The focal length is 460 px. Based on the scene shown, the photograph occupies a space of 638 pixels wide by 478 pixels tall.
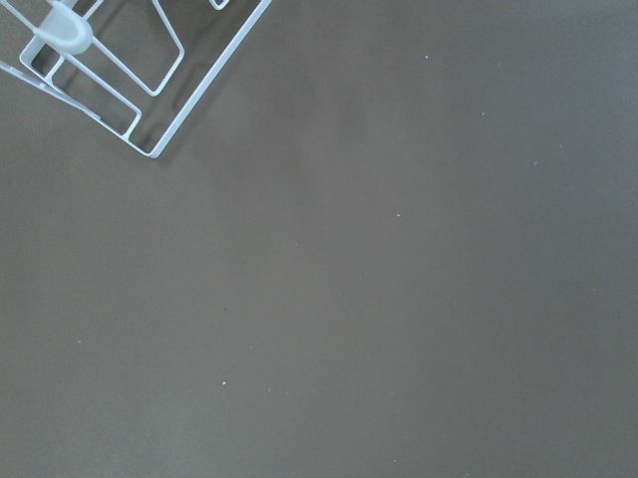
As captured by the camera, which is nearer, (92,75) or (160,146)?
(92,75)

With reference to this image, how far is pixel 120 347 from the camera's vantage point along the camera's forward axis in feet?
1.272

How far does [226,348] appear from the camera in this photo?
15.31 inches

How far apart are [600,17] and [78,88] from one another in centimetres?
43.5

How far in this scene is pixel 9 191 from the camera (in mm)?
382

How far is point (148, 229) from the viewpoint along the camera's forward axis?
38.5 cm

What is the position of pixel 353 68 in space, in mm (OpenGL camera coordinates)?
(28, 143, -382)

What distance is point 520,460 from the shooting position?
0.395 meters

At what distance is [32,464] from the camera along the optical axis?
1.281 feet

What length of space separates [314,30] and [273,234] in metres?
0.171

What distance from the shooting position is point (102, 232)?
38.4 cm

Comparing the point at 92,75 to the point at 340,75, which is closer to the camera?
the point at 92,75

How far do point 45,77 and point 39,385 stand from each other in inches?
10.06

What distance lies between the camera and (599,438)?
39.5cm

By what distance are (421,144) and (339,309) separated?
0.501 feet

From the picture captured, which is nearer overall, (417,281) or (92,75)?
(92,75)

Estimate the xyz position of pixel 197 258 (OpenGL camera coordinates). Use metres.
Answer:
(-0.101, -0.014, -0.386)

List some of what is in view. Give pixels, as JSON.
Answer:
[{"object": "wire rack", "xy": [130, 69]}]
